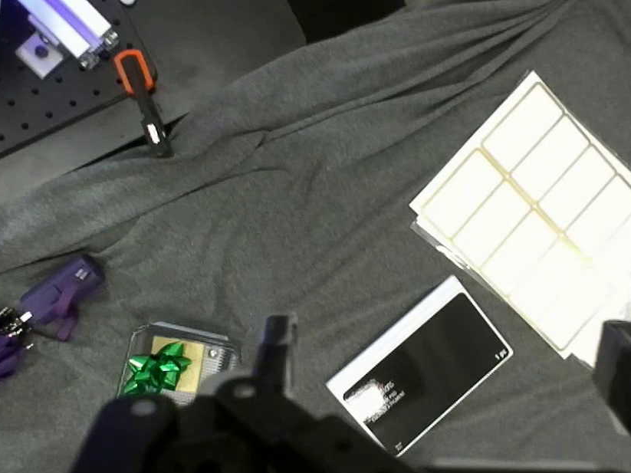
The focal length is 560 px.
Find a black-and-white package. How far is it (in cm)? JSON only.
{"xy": [428, 369], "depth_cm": 66.8}
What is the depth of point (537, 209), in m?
0.688
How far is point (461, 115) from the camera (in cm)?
65.7
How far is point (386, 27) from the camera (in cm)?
62.3
